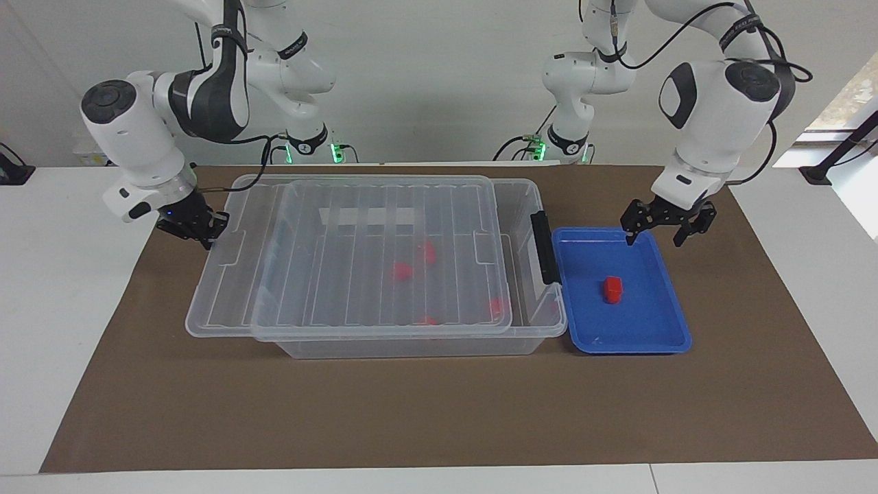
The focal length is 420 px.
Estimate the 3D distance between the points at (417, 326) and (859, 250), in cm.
121.2
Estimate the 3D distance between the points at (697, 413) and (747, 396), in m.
0.122
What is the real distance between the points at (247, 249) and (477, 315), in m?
0.475
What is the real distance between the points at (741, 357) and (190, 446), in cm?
114.7
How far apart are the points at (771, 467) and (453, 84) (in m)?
1.549
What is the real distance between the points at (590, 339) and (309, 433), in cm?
61.9
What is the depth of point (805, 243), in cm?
111.9
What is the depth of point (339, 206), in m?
0.920
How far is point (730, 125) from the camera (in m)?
0.567
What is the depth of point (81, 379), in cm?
86.1
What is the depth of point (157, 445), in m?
0.796
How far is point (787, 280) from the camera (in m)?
1.044
